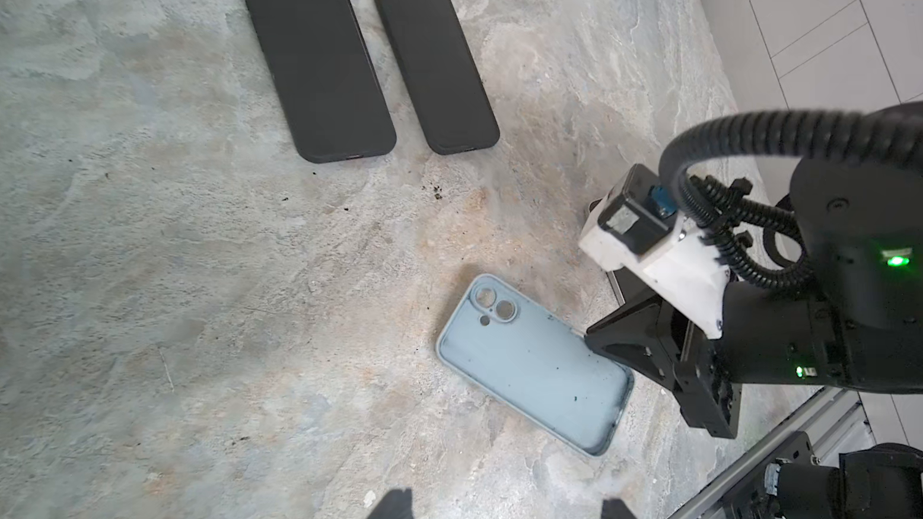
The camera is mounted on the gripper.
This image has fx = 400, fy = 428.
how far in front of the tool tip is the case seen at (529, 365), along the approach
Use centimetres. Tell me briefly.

Close to 19 centimeters.

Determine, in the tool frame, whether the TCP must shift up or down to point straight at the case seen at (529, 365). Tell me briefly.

Move the gripper down.

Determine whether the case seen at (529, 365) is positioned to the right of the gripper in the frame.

Yep.

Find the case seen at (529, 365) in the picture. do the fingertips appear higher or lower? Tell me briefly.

The fingertips are lower in the picture.

